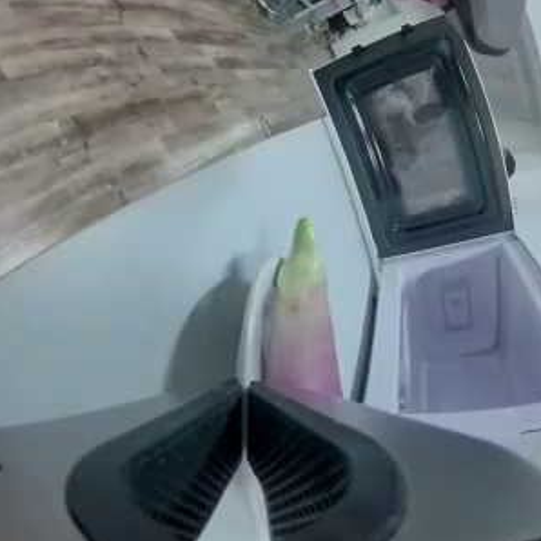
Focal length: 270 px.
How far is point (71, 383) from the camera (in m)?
0.081
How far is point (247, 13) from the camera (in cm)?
246.2
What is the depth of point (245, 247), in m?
0.183
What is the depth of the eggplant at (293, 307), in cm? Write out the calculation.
True size ≈ 3.2 cm
Edges: (265, 307), (329, 307)
Size in pixels = 329 − 265 = 64 px
Distance = focal length × true size ÷ size in pixels = 270 × 3.2 ÷ 64 = 13.5 cm
